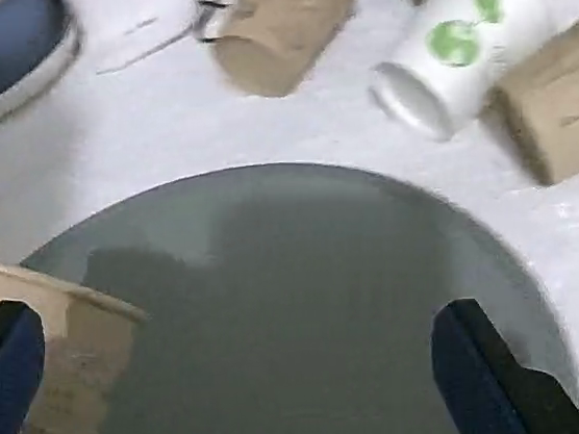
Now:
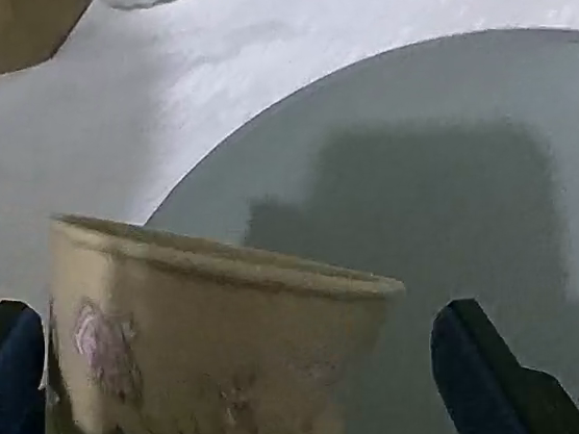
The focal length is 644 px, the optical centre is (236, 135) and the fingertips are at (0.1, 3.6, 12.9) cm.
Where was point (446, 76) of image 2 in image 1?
[197, 211]
